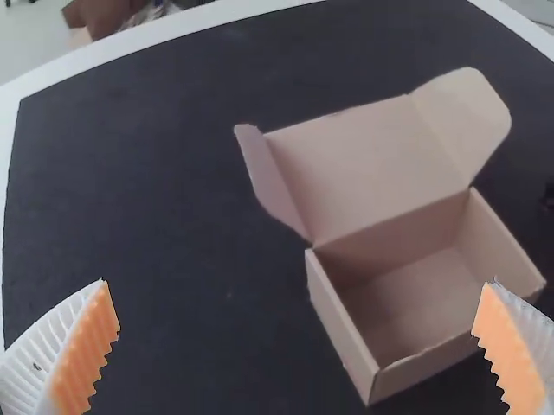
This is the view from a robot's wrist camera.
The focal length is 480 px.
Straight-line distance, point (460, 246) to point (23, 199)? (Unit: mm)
587 millimeters
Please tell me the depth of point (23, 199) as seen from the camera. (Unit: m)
0.590 meters
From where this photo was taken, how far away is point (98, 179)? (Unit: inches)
23.7 inches
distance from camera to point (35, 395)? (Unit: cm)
8.1 centimeters
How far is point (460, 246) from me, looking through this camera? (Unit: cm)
47.8 centimeters
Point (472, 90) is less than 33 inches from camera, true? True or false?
true
